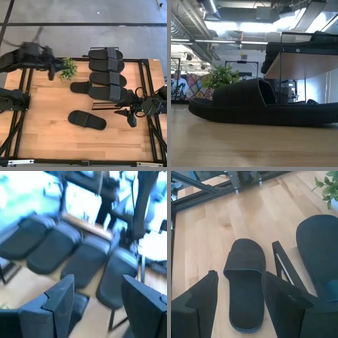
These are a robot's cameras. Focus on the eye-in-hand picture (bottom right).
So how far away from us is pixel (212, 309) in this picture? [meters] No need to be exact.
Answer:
0.08 m.
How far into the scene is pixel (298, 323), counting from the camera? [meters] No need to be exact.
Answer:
0.07 m.
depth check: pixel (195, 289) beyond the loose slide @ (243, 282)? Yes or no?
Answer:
No.
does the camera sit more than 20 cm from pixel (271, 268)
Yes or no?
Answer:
Yes.
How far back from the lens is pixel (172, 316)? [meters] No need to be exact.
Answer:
0.03 m.
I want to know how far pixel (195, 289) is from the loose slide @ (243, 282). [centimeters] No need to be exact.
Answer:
32 cm.
